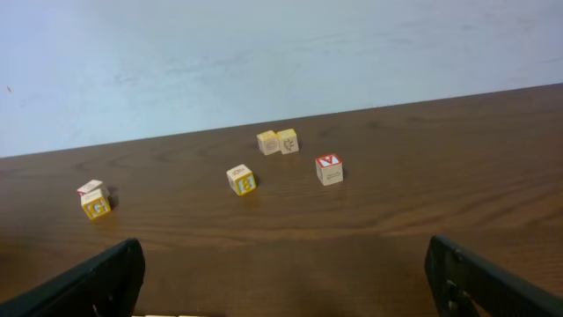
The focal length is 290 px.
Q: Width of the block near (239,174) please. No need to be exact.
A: That'd be about 35 mm.
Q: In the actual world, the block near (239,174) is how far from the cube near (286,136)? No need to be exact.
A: Roughly 113 mm.
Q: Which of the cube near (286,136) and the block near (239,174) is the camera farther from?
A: I'd go with the cube.
